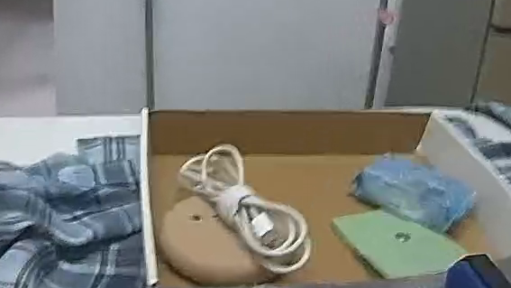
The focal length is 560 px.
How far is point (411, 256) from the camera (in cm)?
32.3
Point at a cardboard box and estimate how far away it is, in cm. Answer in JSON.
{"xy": [304, 158], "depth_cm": 43.7}
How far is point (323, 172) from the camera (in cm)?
42.3
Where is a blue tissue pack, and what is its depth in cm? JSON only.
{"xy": [404, 187], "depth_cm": 36.7}
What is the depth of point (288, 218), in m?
0.30
